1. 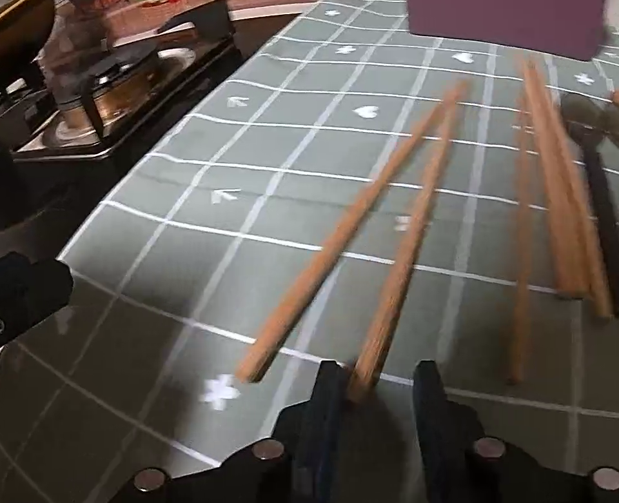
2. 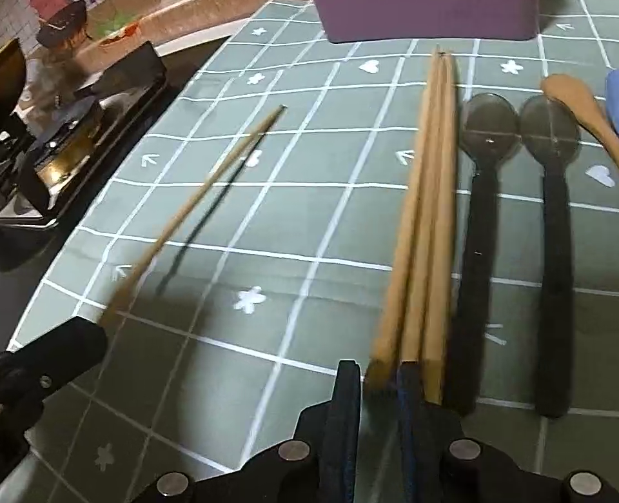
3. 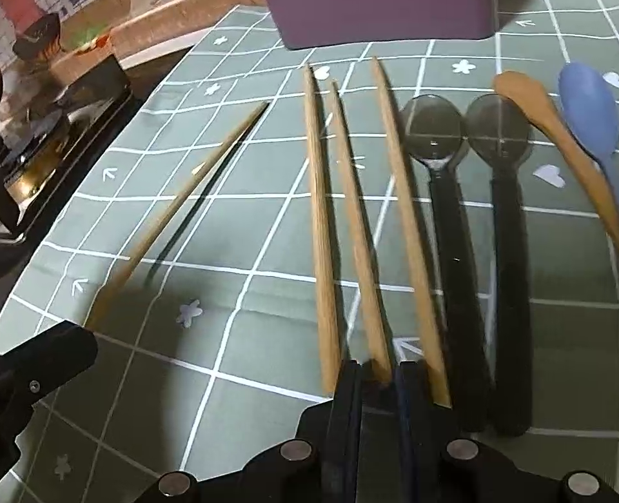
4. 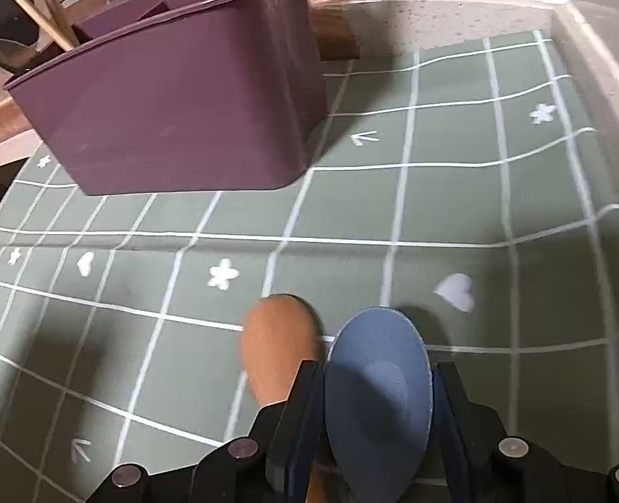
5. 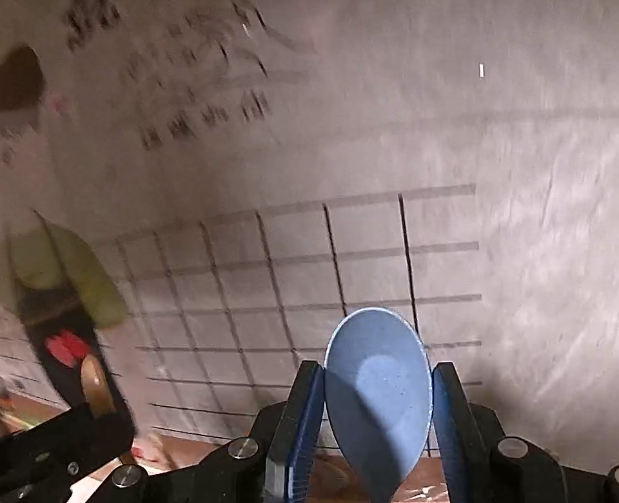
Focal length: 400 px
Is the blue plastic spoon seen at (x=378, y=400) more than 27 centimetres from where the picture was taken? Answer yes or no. no
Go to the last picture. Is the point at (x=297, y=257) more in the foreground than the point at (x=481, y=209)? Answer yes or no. no
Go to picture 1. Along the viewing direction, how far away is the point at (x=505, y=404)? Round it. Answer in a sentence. Measured from the camera, the point at (x=505, y=404) is 11 centimetres away.
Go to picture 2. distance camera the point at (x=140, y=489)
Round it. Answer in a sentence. Relative to the camera, the point at (x=140, y=489) sits at a depth of 14 centimetres.
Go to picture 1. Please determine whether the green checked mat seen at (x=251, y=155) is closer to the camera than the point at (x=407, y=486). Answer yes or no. no
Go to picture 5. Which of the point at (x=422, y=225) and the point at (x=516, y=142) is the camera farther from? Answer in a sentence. Seen from the camera, of the point at (x=422, y=225) and the point at (x=516, y=142) the further one is the point at (x=422, y=225).
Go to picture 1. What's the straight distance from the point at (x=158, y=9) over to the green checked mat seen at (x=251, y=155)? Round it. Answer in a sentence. The point at (x=158, y=9) and the green checked mat seen at (x=251, y=155) sit about 52 centimetres from each other.
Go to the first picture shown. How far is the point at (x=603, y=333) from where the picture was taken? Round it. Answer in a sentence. Seen from the camera, the point at (x=603, y=333) lies at a depth of 12 centimetres.
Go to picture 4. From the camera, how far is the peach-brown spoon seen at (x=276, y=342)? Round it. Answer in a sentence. The camera's distance to the peach-brown spoon seen at (x=276, y=342) comes out to 14 centimetres.
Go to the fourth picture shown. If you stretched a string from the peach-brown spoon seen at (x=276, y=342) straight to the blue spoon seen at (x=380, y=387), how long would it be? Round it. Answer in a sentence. The actual distance between the peach-brown spoon seen at (x=276, y=342) and the blue spoon seen at (x=380, y=387) is close to 4 centimetres.
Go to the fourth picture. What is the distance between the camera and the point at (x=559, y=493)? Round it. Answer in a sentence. The camera sees the point at (x=559, y=493) at a depth of 5 centimetres.
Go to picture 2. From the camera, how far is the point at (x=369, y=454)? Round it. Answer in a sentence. The point at (x=369, y=454) sits 12 centimetres from the camera.
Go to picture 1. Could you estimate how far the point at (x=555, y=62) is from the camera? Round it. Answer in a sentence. The distance from the camera to the point at (x=555, y=62) is 26 centimetres.
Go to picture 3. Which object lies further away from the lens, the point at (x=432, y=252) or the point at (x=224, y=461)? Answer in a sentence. From the camera's viewpoint, the farther of the point at (x=432, y=252) and the point at (x=224, y=461) is the point at (x=432, y=252).
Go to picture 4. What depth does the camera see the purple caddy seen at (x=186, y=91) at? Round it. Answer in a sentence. From the look of it, the purple caddy seen at (x=186, y=91) is 16 centimetres from the camera.
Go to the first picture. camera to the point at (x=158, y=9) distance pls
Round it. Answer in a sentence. The camera sees the point at (x=158, y=9) at a depth of 54 centimetres.
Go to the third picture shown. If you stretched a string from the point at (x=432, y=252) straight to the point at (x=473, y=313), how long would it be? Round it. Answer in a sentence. Measured in 3D, the distance from the point at (x=432, y=252) to the point at (x=473, y=313) is 3 centimetres.
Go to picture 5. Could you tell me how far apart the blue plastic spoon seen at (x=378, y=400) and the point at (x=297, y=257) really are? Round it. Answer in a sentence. As the crow flies, the blue plastic spoon seen at (x=378, y=400) to the point at (x=297, y=257) is 13 centimetres.
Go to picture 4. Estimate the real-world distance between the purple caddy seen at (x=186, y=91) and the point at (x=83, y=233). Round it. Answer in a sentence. Measured in 3D, the distance from the purple caddy seen at (x=186, y=91) to the point at (x=83, y=233) is 13 centimetres.
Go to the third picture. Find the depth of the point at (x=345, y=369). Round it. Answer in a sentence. From the look of it, the point at (x=345, y=369) is 11 centimetres from the camera.
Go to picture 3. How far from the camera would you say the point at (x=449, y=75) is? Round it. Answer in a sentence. The camera is separated from the point at (x=449, y=75) by 22 centimetres.
